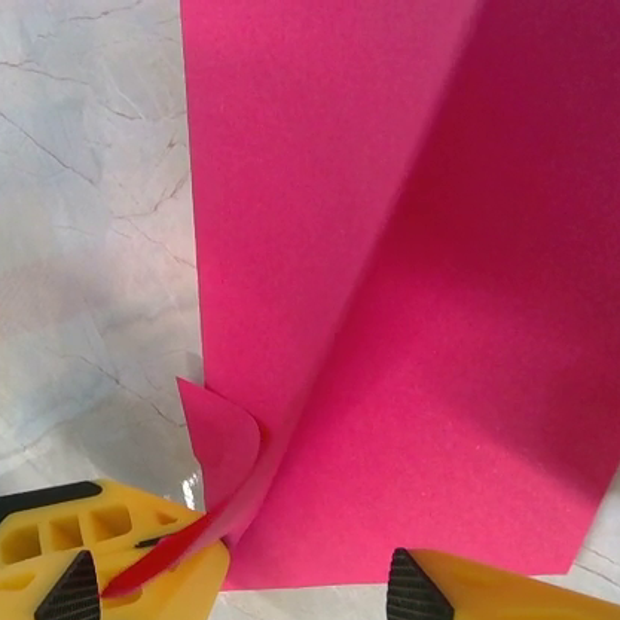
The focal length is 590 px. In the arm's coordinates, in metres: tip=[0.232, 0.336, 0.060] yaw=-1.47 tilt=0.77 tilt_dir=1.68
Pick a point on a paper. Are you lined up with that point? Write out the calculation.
Paper: pixel (469, 379)
Going straight down, the gripper lands at: (398, 449)
Error right in the image ≈ 0.011 m
Error up in the image ≈ 0.021 m
Image right, in the arm's axes = (cos(yaw), sin(yaw)) = (cos(-1.47), sin(-1.47)) = (0.101, -0.995)
Image up, in the arm's axes = (-sin(yaw), cos(yaw)) = (0.995, 0.101)
Move = error right × image right + error up × image up = 0.011 × (0.101, -0.995) + 0.021 × (0.995, 0.101) = (0.022, -0.009) m
Target = tip + move = (0.232, 0.336) + (0.022, -0.009) = (0.254, 0.327) m
Distance to move = √(0.022² + (-0.009)²) = 0.024 m
Lined up (within 0.02 m)? 0.024 ≥ 0.02, so no
